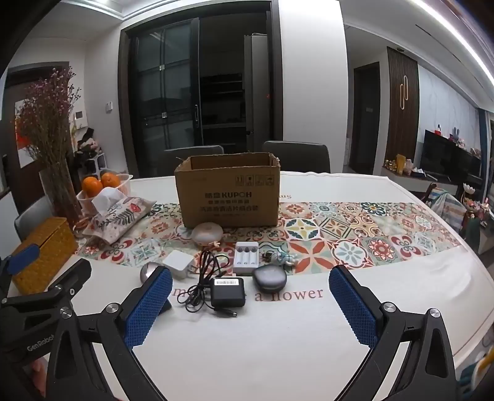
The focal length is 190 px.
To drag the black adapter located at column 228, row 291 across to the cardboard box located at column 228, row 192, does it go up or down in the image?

Up

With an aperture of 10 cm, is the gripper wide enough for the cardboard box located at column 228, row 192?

No

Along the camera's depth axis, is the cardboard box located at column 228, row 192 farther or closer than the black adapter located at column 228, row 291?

Farther

